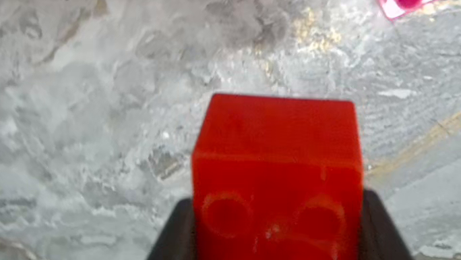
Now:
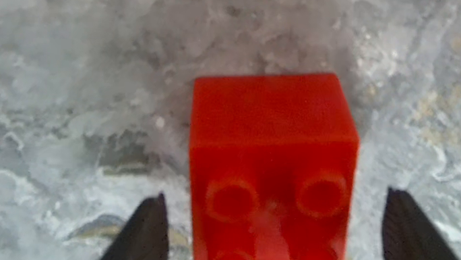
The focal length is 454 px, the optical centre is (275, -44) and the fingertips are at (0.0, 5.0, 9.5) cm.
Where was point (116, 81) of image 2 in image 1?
[128, 127]
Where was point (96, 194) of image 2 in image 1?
[167, 193]
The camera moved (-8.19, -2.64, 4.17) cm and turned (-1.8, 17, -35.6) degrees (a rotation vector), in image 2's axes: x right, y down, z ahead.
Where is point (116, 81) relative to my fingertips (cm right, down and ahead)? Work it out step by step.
Same point in image 1: (128, 127)
Lens distortion: small
With the camera's turn undone = (128, 127) rotated by (1.8, -17, 35.6) degrees = (-119, -41)
Shift in x = -119 - 116 = -235 px
Pixels from centre = -119 - 275 = -394 px
Depth = (focal length * move right - pixels from centre * move ahead) / shift = (454 * (-8.19) - (-394) * 4.17) / (-235) = (-3718.26 - (-1642.98)) / (-235) = -2075.28 / (-235) = 8.8 cm
Right of the camera = (x - centre x) * depth / focal length = (116 - 275) * 8.8 / 454 = -3.1 cm
Down from the camera = (y - centre y) * depth / focal length = (81 - (-44)) * 8.8 / 454 = 2.4 cm
Offset = (right, down, depth) - fingertips = (-3.1, 2.4, 8.8) - (0.0, 5.0, 9.5) = (-3.1, -2.6, -0.7) cm
Between the fingers? no
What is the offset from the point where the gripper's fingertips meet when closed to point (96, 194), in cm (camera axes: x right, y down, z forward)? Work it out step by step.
Same point in image 1: (167, 193)
Lens distortion: small
With the camera's turn undone = (167, 193) rotated by (1.8, -17, 35.6) degrees = (-121, 47)
Shift in x = -121 - 96 = -217 px
Pixels from centre = -121 - 275 = -396 px
Depth = (focal length * move right - pixels from centre * move ahead) / shift = (454 * (-8.19) - (-396) * 4.17) / (-217) = (-3718.26 - (-1651.32)) / (-217) = -2066.94 / (-217) = 9.5 cm
Right of the camera ≈ -3.8 cm
Down from the camera ≈ 4.7 cm
Offset = (right, down, depth) - fingertips = (-3.8, 4.7, 9.5) - (0.0, 5.0, 9.5) = (-3.8, -0.3, 0.0) cm
Between the fingers? maybe
